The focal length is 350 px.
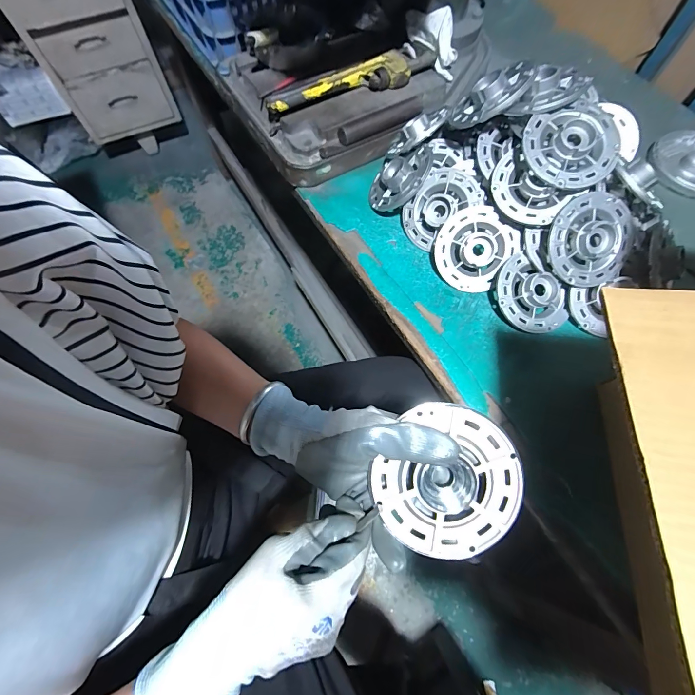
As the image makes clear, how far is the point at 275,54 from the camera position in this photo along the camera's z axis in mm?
573

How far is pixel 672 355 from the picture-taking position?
0.226m

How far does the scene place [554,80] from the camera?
16.77 inches

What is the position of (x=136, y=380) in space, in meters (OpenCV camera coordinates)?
(-0.155, 0.024, 0.258)

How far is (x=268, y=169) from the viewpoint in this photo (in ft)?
4.612

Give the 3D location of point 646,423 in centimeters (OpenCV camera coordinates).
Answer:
(17.8, 4.5, 20.9)

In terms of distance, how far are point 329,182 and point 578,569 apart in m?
0.614

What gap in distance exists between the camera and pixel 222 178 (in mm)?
1557

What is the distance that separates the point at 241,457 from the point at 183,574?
0.125 metres

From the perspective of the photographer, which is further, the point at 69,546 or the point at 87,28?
the point at 87,28

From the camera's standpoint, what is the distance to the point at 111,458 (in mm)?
245

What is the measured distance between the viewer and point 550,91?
1.401ft

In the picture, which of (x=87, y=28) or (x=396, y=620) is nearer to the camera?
(x=396, y=620)

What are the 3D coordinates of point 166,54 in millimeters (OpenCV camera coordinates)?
(-849, -1378, 1648)

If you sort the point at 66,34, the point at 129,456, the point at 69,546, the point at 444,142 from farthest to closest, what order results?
1. the point at 66,34
2. the point at 444,142
3. the point at 129,456
4. the point at 69,546

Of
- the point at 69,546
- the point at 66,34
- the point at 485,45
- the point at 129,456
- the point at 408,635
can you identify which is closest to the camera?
the point at 69,546

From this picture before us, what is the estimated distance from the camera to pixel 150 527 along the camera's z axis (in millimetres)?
289

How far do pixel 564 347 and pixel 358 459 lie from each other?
1.176 feet

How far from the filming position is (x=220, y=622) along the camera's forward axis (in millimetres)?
221

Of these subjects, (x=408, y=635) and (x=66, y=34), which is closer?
(x=408, y=635)

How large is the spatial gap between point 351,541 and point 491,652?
101.3 cm

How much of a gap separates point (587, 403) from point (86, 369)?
0.504 m

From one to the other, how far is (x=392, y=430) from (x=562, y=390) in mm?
307
